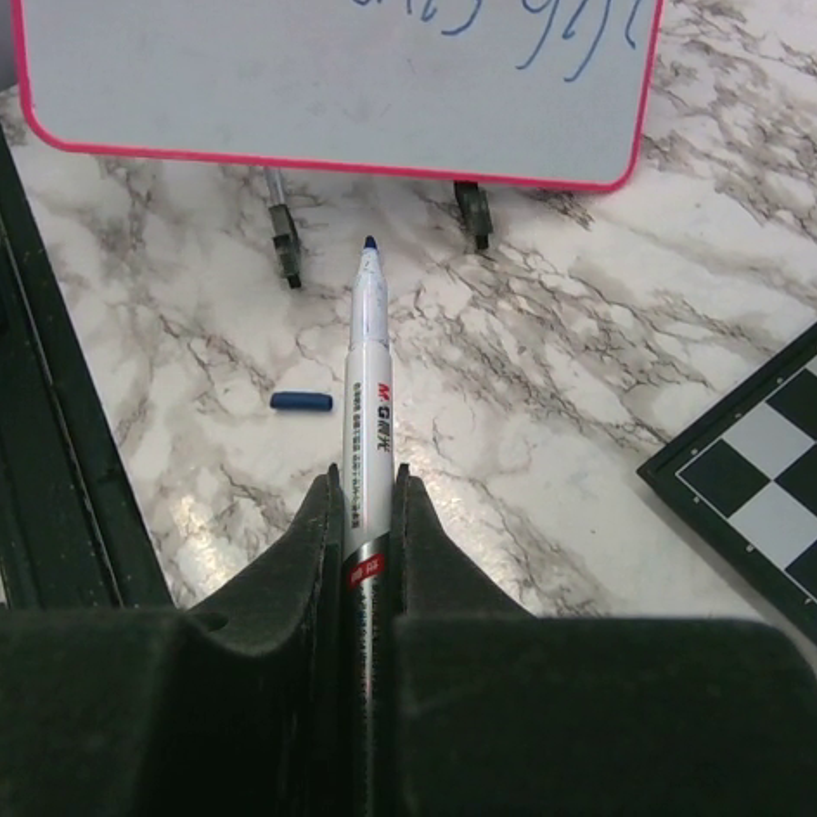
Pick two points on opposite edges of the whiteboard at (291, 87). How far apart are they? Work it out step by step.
True size ≈ 40.1 cm
Opposite edges: (21, 87), (646, 87)
Apparent size = 646 - 21 = 625 px
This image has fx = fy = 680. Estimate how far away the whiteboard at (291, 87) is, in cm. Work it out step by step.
Depth = focal length × true size / apparent size = 680 × 40.1 / 625 = 43.6 cm
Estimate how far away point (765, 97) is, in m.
0.543
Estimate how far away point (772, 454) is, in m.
0.376
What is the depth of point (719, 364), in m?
0.432
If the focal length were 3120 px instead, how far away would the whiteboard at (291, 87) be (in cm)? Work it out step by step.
Depth = focal length × true size / apparent size = 3120 × 40.1 / 625 = 200.2 cm
